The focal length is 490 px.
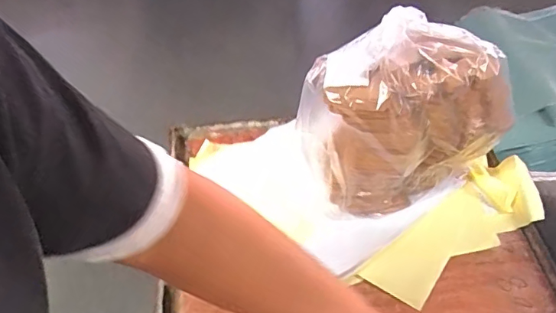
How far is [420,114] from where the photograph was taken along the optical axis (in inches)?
21.17

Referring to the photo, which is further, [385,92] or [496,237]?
[496,237]

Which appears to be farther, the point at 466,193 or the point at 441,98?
the point at 466,193

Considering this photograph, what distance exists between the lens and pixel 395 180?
62.2 centimetres

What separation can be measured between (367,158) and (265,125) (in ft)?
0.892

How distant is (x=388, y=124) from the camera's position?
1.776 ft

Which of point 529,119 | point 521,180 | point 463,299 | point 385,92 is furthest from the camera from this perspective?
point 529,119

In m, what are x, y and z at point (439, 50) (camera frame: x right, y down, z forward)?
(0.185, -0.122, 0.549)

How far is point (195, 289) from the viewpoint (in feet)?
1.226

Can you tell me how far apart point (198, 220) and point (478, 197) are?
47.6 centimetres

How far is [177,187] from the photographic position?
1.116 ft

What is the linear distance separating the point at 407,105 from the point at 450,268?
0.751ft

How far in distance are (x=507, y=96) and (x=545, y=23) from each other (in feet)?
4.337

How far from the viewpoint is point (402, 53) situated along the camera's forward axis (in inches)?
21.50

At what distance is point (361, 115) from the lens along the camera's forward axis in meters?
0.535

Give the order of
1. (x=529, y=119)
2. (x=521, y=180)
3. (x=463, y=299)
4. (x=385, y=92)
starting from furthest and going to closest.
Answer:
(x=529, y=119) > (x=521, y=180) > (x=463, y=299) > (x=385, y=92)

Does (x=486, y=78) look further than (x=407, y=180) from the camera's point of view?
No

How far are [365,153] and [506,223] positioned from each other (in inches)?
9.43

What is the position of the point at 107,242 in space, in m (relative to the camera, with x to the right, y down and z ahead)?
(-0.106, 0.054, 0.320)

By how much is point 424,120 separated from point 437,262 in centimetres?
19.7

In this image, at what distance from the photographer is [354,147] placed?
1.880 feet

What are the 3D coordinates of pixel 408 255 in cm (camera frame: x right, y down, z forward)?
(17.0, 13.0, 62.8)

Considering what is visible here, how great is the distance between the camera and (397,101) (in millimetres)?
517
